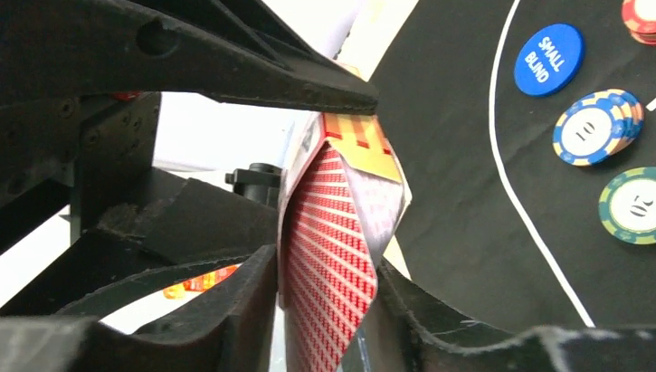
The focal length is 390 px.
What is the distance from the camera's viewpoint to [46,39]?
0.070 m

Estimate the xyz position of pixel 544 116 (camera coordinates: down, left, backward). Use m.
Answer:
(-0.048, -0.150, -0.275)

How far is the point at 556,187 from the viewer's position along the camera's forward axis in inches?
10.16

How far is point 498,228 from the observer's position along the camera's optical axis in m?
0.293

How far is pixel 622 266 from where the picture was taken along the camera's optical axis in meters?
0.216

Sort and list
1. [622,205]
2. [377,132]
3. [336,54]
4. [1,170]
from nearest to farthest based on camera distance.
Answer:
[1,170] < [377,132] < [622,205] < [336,54]

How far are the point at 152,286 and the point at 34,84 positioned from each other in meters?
0.085

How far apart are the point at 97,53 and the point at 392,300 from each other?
82 millimetres

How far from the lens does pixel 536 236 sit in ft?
0.869

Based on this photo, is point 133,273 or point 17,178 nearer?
point 17,178

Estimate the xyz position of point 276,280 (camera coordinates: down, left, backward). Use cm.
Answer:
(3.2, 1.7, -13.2)

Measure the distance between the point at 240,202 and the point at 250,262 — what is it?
0.205 feet

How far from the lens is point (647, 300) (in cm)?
20.3

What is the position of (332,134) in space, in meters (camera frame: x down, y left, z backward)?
(-0.014, -0.001, -0.110)

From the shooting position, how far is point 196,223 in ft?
0.510

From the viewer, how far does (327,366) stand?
82 millimetres

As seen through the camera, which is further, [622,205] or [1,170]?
[622,205]

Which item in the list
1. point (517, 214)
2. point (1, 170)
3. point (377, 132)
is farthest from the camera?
point (517, 214)

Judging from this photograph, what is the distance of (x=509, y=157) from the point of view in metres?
0.295

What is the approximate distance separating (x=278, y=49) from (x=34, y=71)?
2.98 inches

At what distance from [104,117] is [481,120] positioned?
0.281 m

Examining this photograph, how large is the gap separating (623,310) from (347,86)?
20.3 cm
